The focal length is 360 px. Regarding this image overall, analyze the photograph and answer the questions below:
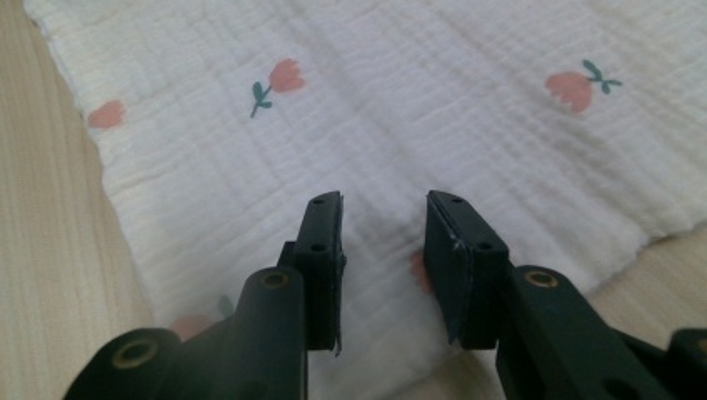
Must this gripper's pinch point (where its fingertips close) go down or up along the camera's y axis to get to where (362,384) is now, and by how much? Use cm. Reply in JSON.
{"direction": "down", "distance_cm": 4.2}

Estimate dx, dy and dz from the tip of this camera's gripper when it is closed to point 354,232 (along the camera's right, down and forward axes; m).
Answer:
(-0.008, 0.002, 0.004)

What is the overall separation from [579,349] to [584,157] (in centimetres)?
8.7

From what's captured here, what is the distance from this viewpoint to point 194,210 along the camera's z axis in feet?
0.41

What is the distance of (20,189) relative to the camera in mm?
137

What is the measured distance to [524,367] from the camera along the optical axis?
6.4 centimetres

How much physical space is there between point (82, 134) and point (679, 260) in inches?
8.31

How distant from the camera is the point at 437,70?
0.14 meters

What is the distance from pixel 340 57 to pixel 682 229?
0.13m

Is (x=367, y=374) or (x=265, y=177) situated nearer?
(x=367, y=374)

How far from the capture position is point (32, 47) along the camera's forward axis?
16.9 centimetres

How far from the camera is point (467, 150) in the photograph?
124 millimetres

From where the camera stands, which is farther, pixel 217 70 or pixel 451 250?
pixel 217 70

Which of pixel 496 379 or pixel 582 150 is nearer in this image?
pixel 496 379

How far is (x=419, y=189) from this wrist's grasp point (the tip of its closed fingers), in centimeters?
2.0

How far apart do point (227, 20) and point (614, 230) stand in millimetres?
167

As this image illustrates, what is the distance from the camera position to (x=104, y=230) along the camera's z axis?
126mm

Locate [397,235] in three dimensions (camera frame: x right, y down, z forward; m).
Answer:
(0.014, 0.011, 0.115)

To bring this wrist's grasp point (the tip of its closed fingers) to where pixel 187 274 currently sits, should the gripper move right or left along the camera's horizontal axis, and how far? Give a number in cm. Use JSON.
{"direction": "left", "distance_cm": 6.2}

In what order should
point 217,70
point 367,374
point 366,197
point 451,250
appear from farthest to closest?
point 217,70
point 366,197
point 367,374
point 451,250

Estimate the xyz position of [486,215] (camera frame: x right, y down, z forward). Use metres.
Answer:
(0.042, 0.005, 0.114)

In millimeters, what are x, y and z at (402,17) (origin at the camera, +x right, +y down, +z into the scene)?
(21, -78, 152)

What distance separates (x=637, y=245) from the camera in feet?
0.35

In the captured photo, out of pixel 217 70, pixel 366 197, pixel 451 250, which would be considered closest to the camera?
pixel 451 250

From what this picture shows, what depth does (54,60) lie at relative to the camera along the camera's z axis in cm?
16.3

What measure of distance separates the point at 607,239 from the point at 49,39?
24.4cm

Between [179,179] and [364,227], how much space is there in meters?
0.07
